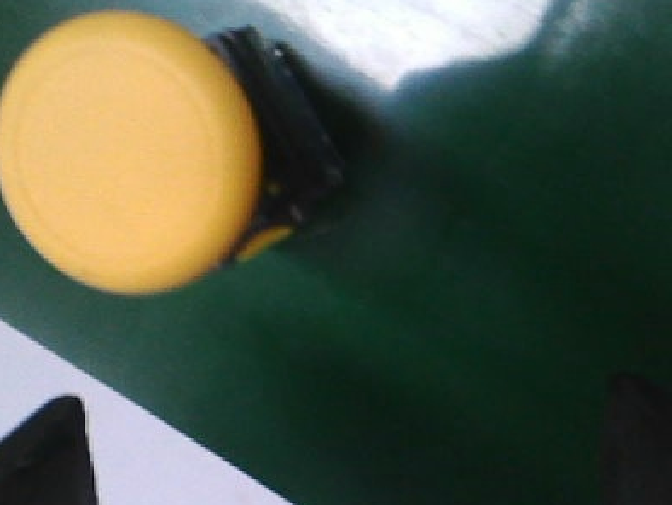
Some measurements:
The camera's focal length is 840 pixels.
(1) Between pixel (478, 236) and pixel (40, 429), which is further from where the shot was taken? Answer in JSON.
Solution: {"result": "pixel (478, 236)"}
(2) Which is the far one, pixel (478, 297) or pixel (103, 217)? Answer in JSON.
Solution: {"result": "pixel (478, 297)"}
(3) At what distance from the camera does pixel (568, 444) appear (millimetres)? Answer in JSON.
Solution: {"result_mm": 187}
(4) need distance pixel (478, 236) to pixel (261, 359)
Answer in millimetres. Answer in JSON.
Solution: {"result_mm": 57}
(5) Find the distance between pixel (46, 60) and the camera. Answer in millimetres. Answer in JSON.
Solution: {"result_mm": 113}
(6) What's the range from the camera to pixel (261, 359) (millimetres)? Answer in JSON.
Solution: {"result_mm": 195}
